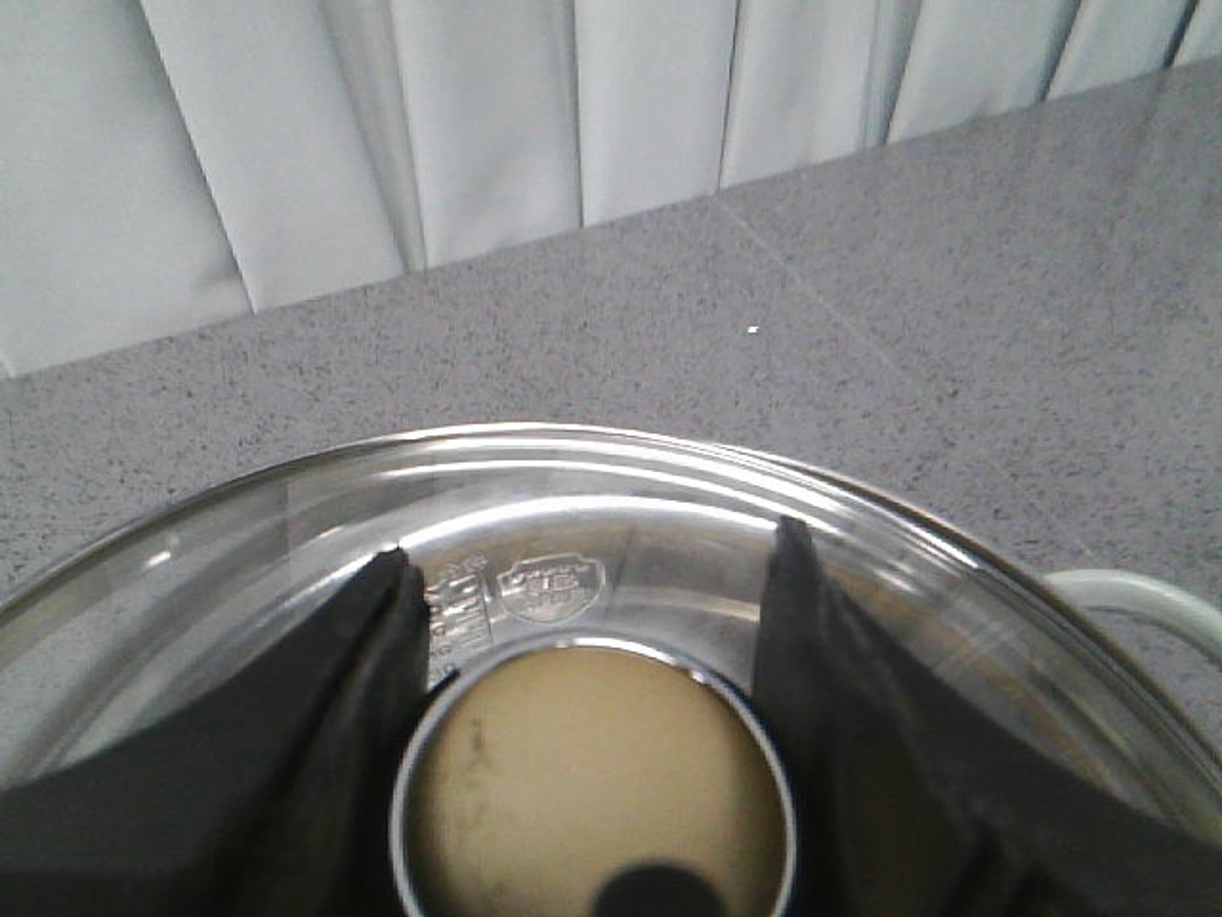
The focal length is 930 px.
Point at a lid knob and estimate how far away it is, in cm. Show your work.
Pixel: (596, 805)
Opposite edges: (398, 775), (787, 775)
Apparent size = 787 - 398 = 389 px
Real size ~ 4.0 cm
Distance from the camera = focal length * real size / apparent size = 930 * 4.0 / 389 = 9.6 cm
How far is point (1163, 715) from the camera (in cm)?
17.3
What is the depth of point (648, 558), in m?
0.200
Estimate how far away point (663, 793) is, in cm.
9.4
